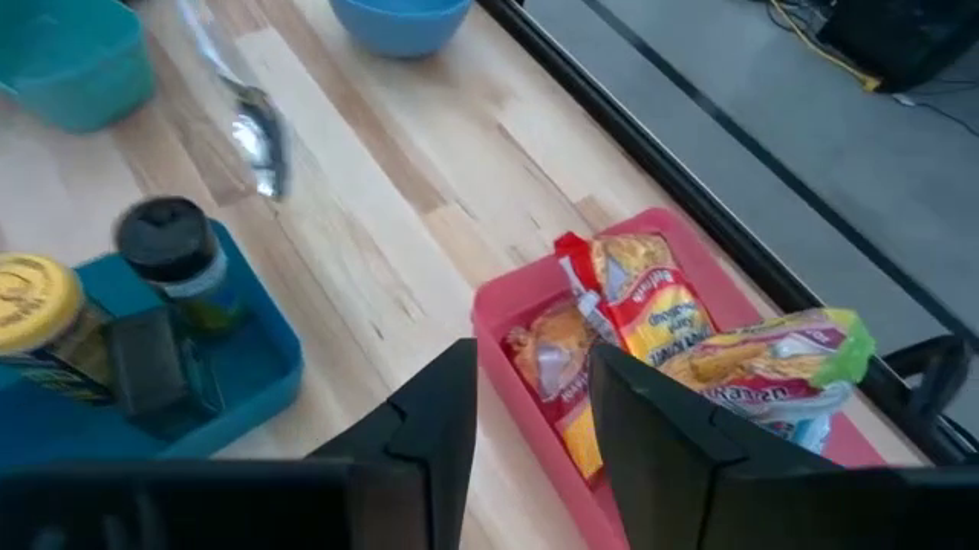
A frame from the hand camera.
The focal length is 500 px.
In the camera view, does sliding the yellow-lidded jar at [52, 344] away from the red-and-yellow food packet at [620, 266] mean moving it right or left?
left

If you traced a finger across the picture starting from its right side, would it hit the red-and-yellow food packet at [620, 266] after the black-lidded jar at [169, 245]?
no

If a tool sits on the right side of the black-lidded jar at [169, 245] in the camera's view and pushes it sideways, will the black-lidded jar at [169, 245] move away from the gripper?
yes

